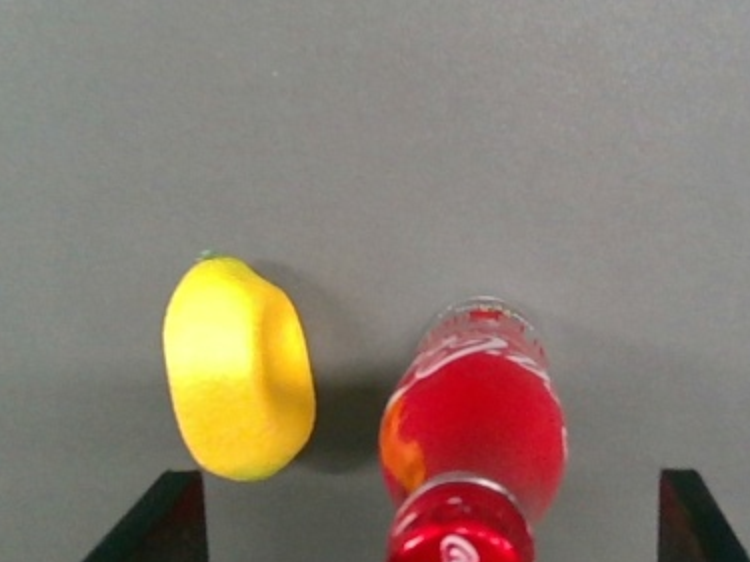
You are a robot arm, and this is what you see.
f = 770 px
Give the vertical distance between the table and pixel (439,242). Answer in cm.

0.0 cm

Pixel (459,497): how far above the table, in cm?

17.6 cm

